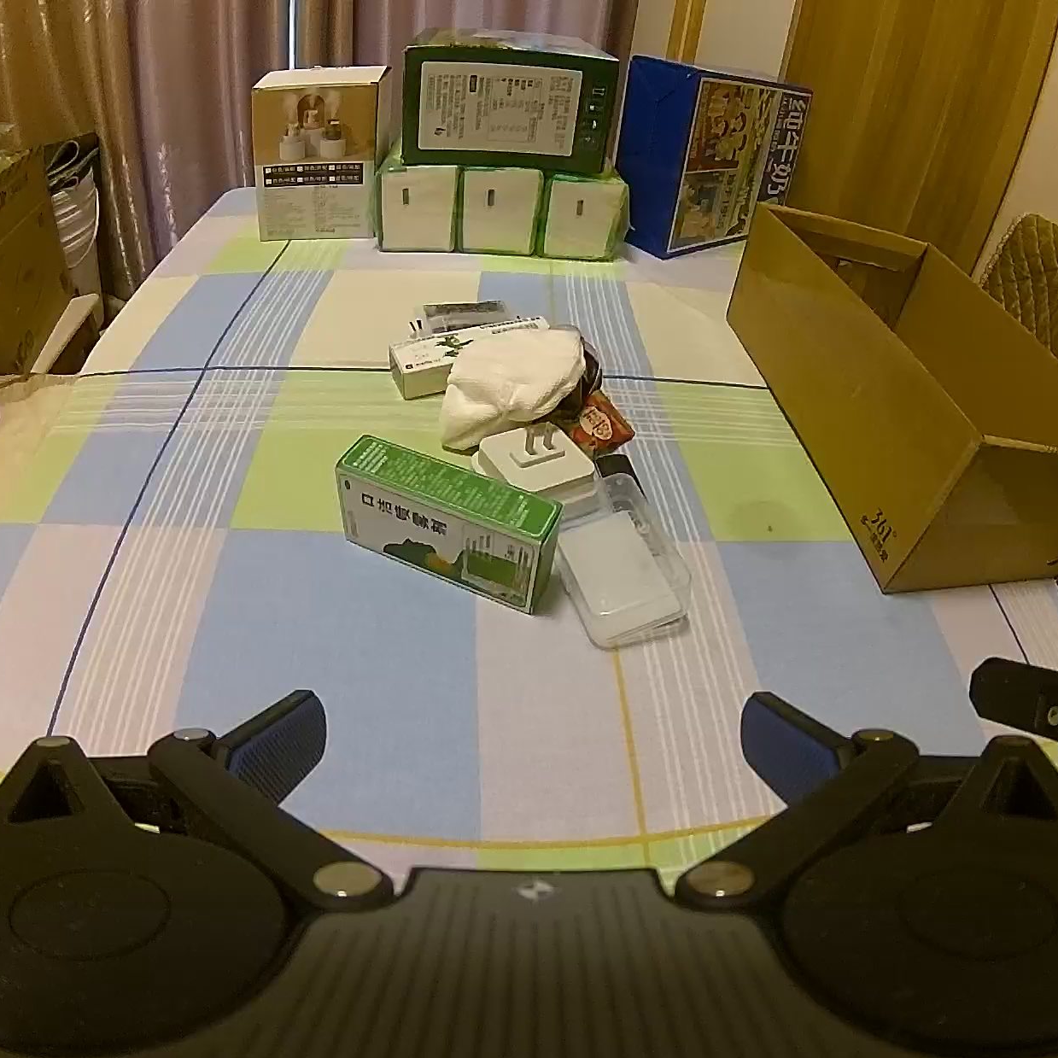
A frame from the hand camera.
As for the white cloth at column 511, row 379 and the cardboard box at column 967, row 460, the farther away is the white cloth.
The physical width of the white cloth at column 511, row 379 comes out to 3.9 inches.
